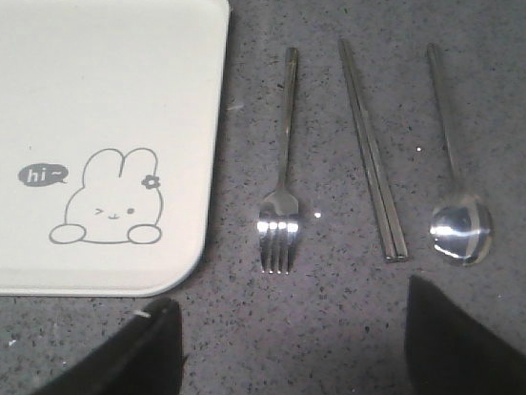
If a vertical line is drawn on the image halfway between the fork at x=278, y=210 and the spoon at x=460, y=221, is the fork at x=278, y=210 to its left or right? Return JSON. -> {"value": "left"}
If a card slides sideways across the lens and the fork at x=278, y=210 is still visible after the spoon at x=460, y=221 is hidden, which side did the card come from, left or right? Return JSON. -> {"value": "right"}
